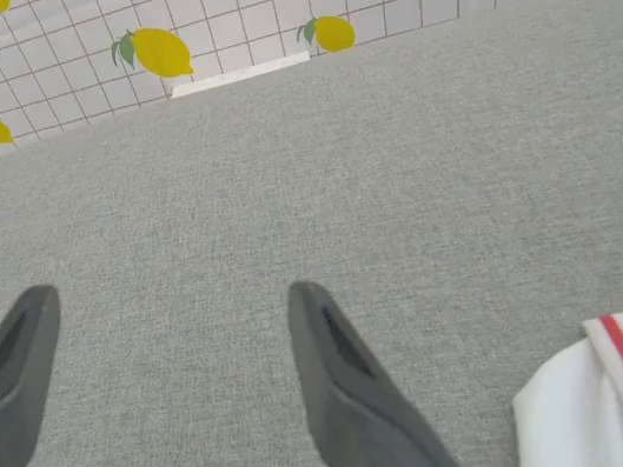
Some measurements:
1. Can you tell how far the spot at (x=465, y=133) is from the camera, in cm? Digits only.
29.2
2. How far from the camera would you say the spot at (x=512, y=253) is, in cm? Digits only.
23.1
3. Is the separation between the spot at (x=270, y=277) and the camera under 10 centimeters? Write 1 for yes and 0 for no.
0
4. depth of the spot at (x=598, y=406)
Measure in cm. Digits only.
18.6
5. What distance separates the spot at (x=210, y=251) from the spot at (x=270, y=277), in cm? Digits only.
3.7
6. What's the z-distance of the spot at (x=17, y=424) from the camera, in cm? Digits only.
7.3
